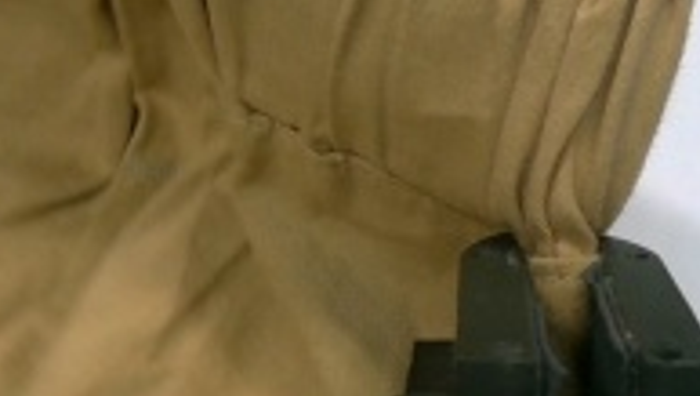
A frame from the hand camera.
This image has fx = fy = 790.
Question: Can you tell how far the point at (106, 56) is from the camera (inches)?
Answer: 7.2 in.

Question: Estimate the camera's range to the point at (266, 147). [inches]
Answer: 5.9 in.

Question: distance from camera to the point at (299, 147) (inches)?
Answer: 5.6 in.

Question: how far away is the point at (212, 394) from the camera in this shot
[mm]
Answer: 136 mm.

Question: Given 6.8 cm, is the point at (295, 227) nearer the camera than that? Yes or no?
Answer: No.

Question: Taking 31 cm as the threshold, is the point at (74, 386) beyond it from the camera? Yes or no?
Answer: No.

